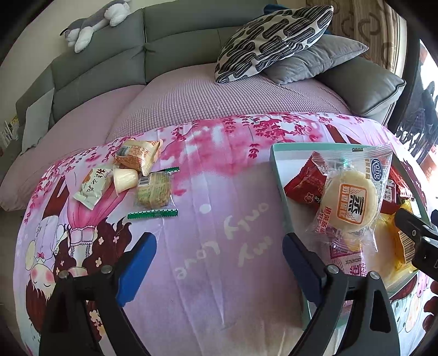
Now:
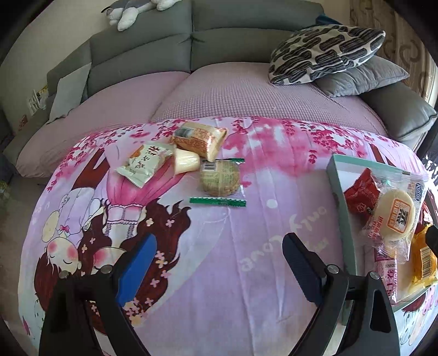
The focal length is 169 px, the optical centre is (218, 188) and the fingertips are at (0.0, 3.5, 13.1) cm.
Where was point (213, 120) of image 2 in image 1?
[155, 133]
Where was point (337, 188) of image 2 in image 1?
[278, 181]
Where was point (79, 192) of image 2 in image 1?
[48, 220]
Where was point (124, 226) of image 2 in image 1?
[83, 247]
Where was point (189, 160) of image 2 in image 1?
[126, 178]
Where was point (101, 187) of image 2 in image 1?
[63, 214]
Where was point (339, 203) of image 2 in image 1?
[281, 197]
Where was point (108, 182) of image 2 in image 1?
[68, 208]
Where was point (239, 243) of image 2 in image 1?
[173, 252]
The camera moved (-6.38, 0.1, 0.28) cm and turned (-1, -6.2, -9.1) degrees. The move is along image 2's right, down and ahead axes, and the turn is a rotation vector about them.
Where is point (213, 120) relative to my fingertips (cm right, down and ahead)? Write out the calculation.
Match in image 1: (155, 133)
Lens distortion: too large to triangulate
Estimated depth ≈ 31.9 cm
Right of the camera ≈ -1.0 cm
Down from the camera ≈ -13.6 cm
Offset = (right, down, depth) − fingertips = (-1.0, -13.6, 31.9) − (0.0, 3.5, 13.1) = (-1.0, -17.1, 18.8) cm
Between the fingers? no
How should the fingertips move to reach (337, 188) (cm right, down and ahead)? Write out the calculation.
Match in image 1: (278, 181)
Lens distortion: too large to triangulate
Estimated depth ≈ 18.0 cm
Right of the camera ≈ 15.6 cm
Down from the camera ≈ 0.0 cm
Offset = (right, down, depth) − fingertips = (15.6, 0.0, 18.0) − (0.0, 3.5, 13.1) = (15.6, -3.5, 4.9) cm
Between the fingers? no
